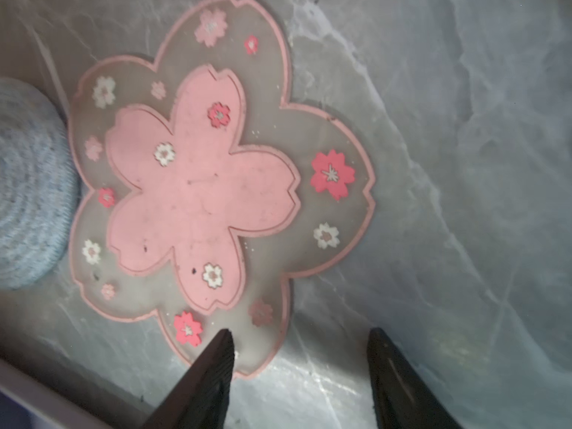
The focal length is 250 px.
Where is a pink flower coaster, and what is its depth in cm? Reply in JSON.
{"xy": [200, 155], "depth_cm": 11.3}
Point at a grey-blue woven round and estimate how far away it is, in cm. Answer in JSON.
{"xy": [9, 134], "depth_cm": 13.7}
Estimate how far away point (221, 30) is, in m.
0.110
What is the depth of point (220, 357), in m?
0.080
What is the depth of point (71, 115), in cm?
13.1
